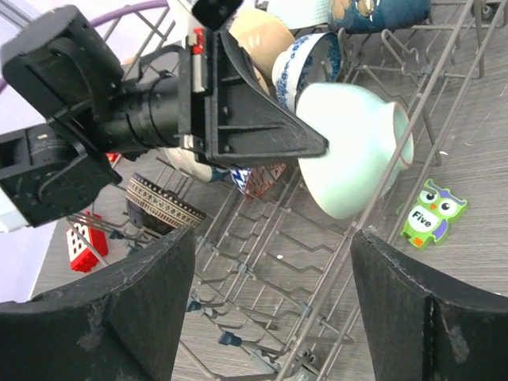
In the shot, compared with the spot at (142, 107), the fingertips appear lower.
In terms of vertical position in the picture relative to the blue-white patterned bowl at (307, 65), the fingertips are further down.
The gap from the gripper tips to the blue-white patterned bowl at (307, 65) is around 30cm.
